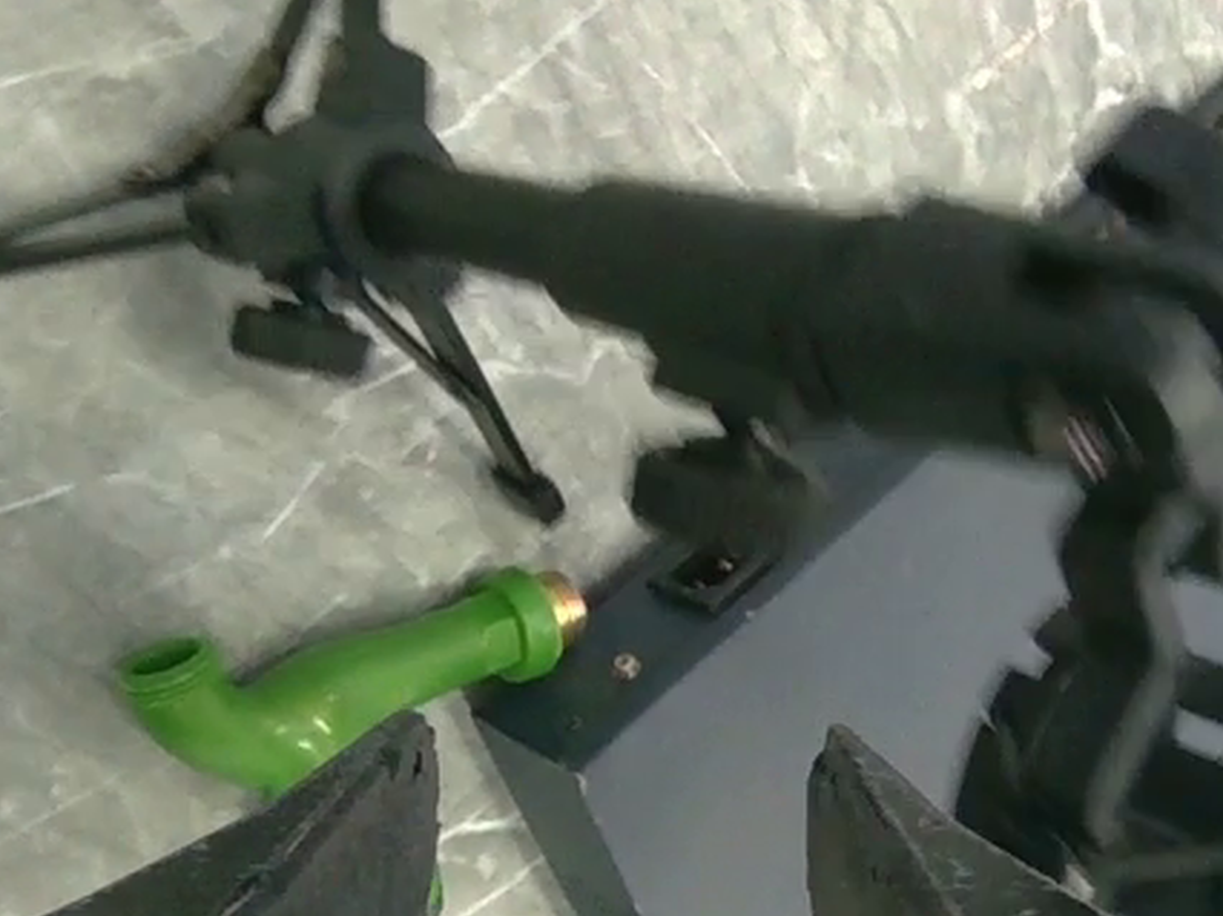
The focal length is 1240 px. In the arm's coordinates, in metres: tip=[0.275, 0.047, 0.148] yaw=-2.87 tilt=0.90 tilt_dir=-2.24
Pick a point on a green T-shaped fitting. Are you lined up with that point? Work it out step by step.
Green T-shaped fitting: pixel (259, 730)
Going straight down, the gripper lands at: (132, 479)
Error right in the picture ≈ 0.009 m
Error up in the picture ≈ -0.051 m
Picture right, in the arm's axes = (cos(yaw), sin(yaw)) = (cos(-2.87), sin(-2.87)) = (-0.963, -0.268)
Picture up, in the arm's axes = (-sin(yaw), cos(yaw)) = (0.268, -0.963)
Move = error right × picture right + error up × picture up = 0.009 × (-0.963, -0.268) + (-0.051) × (0.268, -0.963) = (-0.022, 0.047) m
New position = tip + move = (0.275, 0.047) + (-0.022, 0.047) = (0.253, 0.094) m
Length of the move = √((-0.022)² + 0.047²) = 0.052 m
Lined up (within 0.02 m)? 0.052 ≥ 0.02, so no
